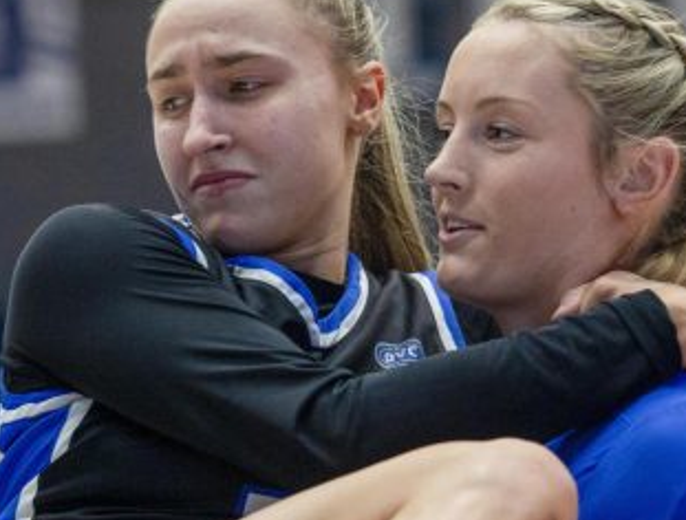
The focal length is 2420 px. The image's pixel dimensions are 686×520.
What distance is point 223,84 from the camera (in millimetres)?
3090

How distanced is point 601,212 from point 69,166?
30.3ft

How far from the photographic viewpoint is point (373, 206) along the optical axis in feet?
11.5

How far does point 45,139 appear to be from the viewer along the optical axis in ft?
39.5

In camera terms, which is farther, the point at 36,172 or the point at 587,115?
the point at 36,172

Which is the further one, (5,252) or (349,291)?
(5,252)

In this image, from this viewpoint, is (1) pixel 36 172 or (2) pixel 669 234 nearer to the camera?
(2) pixel 669 234

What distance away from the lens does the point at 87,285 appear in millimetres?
2865

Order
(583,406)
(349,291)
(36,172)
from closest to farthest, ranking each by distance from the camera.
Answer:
(583,406) < (349,291) < (36,172)

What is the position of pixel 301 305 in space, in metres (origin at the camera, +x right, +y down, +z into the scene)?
(-0.05, 0.06, 3.02)

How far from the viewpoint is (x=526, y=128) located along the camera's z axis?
2900 millimetres

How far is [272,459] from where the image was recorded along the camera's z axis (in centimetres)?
273

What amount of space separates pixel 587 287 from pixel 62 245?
0.63m

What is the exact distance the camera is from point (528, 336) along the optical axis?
2698 mm

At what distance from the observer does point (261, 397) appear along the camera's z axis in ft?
8.88

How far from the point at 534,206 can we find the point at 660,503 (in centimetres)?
47

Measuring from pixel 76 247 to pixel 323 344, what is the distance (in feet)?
1.12

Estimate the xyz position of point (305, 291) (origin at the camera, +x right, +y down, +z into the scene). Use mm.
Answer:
(-47, 40, 3043)

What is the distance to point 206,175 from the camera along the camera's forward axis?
10.1 ft

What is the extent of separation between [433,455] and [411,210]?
47.4 inches

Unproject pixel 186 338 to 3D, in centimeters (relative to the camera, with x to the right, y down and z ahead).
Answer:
(-18, 9, 278)

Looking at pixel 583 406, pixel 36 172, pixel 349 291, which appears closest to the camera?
pixel 583 406

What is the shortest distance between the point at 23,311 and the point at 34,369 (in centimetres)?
7
